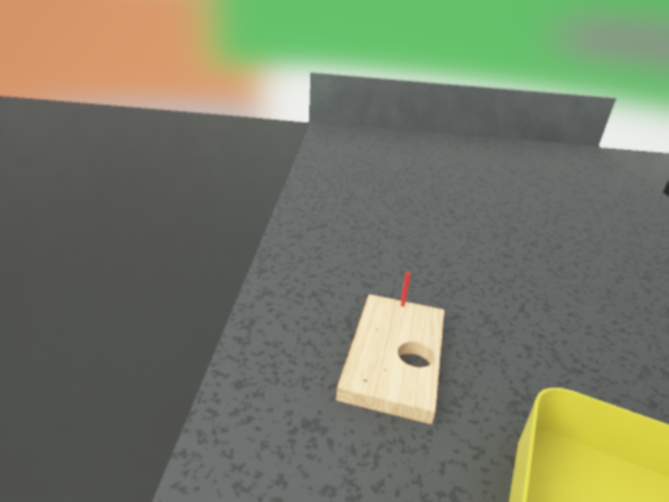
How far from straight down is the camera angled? 60°
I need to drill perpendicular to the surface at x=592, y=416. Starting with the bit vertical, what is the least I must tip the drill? 90°
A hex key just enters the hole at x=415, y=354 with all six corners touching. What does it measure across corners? 44 millimeters
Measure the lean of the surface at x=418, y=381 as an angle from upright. 90°
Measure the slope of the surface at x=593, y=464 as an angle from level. 0°
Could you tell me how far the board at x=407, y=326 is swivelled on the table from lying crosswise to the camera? 75°
